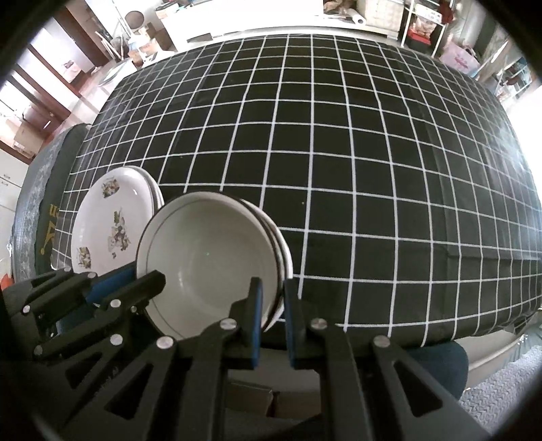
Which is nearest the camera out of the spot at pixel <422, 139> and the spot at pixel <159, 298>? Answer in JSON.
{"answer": "spot at pixel <159, 298>"}

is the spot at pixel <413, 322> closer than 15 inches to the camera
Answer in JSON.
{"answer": true}

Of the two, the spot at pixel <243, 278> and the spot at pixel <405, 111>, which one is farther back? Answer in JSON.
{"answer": "spot at pixel <405, 111>"}

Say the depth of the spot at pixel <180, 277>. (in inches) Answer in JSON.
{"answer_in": 6.0}

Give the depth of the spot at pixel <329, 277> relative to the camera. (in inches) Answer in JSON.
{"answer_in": 7.9}

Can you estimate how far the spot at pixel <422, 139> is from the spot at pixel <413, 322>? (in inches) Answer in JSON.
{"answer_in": 9.7}

